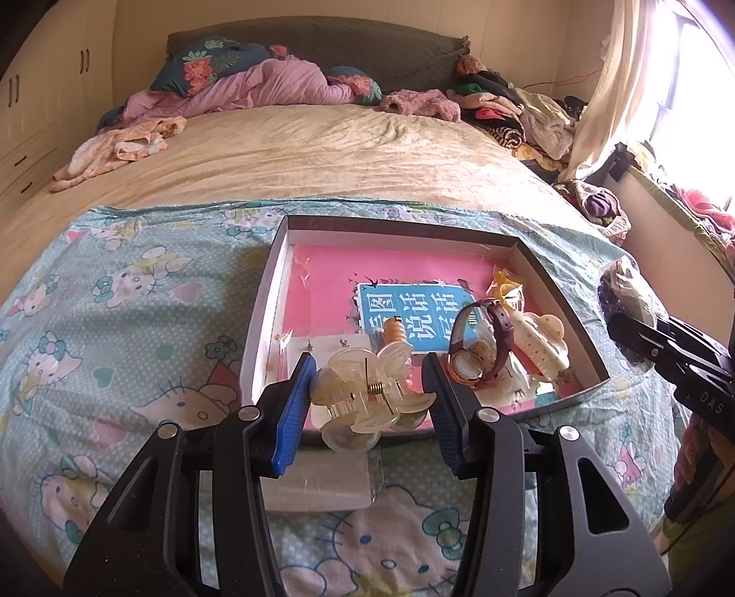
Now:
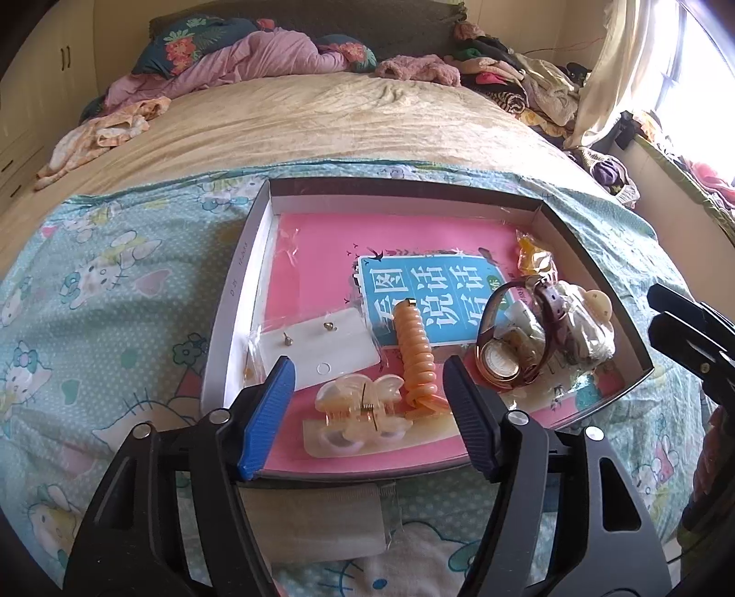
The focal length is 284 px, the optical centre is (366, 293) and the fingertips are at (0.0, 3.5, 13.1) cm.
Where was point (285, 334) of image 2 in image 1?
[309, 343]
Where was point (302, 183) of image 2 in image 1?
[314, 220]
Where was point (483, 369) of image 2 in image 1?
[452, 372]
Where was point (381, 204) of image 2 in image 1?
[378, 241]
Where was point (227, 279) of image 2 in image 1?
[257, 297]
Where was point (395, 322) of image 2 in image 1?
[384, 333]
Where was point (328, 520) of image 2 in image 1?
[324, 476]
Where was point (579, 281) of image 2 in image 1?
[546, 307]
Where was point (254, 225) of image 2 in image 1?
[275, 253]
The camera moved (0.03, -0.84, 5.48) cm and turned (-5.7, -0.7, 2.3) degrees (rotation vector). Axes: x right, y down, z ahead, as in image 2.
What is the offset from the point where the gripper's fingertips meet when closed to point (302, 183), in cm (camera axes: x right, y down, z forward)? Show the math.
Same point in image 1: (314, 220)
Lens distortion: too large to triangulate
Depth ~ 23.7 cm
Right of the camera ~ -5.7 cm
Down from the camera ~ -9.8 cm
Offset = (right, down, depth) - fingertips = (-5.7, -9.8, 23.7) - (0.0, 3.5, 13.1) = (-5.7, -13.3, 10.6) cm
Would closing now pinch that exact spot? no
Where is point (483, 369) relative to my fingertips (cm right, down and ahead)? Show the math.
Same point in image 1: (452, 372)
Lens distortion: small
Corrected for the turn = (452, 372) rotated by (5.7, 0.7, -2.3) degrees = (456, 339)
Shift in y = 339 - 369 = -30 px
Pixels from centre = 339 - 293 = 46 px
Depth = (focal length * move down - pixels from centre * move ahead) / shift = (284 * (-0.84) - 46 * 5.48) / (-30) = (-238.56 - 252.08) / (-30) = -490.64 / (-30) = 16.4 cm
Right of the camera ~ 7.4 cm
Down from the camera ~ 4.8 cm
Offset = (right, down, depth) - fingertips = (7.4, 4.8, 16.4) - (0.0, 3.5, 13.1) = (7.4, 1.3, 3.3) cm
Would closing now pinch that exact spot? no
